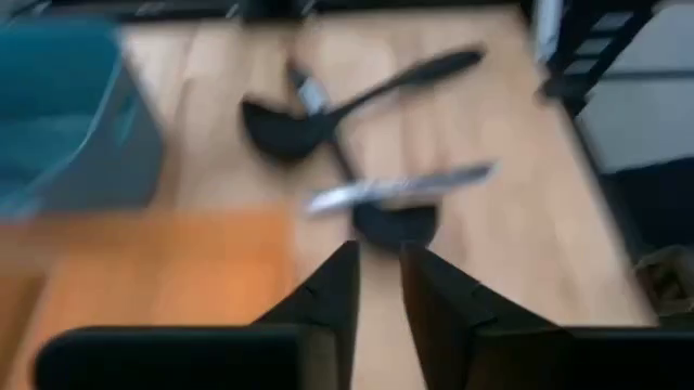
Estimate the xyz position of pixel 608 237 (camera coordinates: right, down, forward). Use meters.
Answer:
(0.259, 0.039, 0.348)

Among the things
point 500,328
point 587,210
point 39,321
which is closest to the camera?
point 500,328

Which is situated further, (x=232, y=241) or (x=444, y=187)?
(x=444, y=187)

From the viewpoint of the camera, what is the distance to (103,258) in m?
0.340

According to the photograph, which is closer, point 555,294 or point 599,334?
point 599,334

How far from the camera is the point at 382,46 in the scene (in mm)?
486

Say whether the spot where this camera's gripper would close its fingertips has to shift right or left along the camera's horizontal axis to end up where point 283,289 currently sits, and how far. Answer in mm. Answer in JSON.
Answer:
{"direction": "left", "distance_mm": 72}

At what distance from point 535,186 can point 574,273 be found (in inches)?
3.80

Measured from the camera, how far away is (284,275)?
333 millimetres

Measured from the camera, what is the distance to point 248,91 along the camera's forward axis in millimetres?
447

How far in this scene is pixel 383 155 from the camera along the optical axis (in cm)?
39.8

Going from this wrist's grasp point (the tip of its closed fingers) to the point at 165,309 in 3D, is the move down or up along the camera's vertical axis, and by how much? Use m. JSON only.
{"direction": "down", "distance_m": 0.082}

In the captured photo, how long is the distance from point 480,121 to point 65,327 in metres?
0.474

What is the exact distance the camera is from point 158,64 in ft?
1.547

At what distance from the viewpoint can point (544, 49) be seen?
1.552ft

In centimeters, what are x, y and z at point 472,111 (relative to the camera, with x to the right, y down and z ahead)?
(14.9, -10.7, 42.8)

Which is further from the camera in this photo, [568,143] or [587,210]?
[568,143]

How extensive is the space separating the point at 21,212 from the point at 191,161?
0.155 metres

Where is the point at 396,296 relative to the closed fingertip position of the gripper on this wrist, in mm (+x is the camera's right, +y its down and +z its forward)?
(33, 71, 215)

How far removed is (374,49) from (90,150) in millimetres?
358

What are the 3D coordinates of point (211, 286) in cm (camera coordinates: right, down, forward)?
(-12.9, 8.3, 32.9)

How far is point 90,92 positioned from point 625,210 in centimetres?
59.6

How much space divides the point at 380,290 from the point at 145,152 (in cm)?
27.5

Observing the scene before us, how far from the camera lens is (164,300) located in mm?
323

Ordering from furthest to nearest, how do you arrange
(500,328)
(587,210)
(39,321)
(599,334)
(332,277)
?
(587,210)
(39,321)
(332,277)
(500,328)
(599,334)

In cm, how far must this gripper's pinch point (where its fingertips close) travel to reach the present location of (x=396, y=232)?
21.5

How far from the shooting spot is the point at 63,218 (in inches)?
11.39
